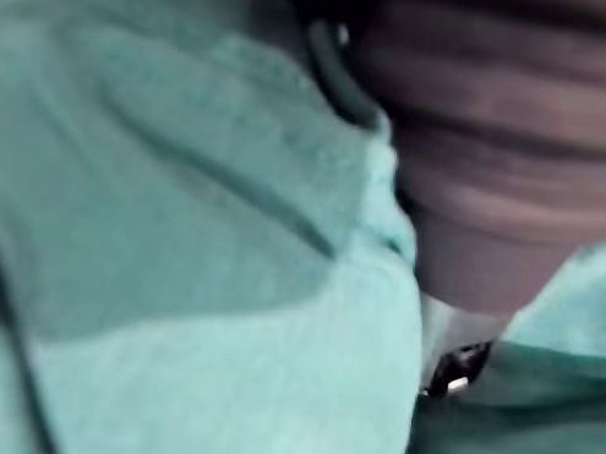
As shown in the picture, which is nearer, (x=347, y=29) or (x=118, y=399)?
(x=118, y=399)

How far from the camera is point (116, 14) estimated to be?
0.189 ft

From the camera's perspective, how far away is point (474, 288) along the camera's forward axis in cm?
6.9

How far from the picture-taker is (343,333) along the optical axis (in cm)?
6.4

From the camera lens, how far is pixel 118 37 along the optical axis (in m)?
0.06

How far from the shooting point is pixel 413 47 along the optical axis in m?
0.06

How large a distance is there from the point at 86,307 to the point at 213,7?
52 millimetres

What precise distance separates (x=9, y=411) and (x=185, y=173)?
0.111ft

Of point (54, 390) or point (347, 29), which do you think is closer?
point (54, 390)

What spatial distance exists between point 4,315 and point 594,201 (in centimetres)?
8.7

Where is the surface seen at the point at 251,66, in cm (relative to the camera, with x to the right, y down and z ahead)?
(-0.9, -2.7, 6.4)

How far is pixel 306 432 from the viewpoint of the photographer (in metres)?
0.06

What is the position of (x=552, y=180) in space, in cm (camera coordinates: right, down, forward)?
(4.4, -0.8, 6.1)

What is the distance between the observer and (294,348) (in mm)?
60

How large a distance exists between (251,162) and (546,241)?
0.175 feet

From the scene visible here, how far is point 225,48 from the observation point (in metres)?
0.06

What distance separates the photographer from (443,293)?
7.0 cm

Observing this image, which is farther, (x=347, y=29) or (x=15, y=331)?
(x=347, y=29)

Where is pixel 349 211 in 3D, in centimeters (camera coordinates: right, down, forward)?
(0.8, -0.3, 6.0)
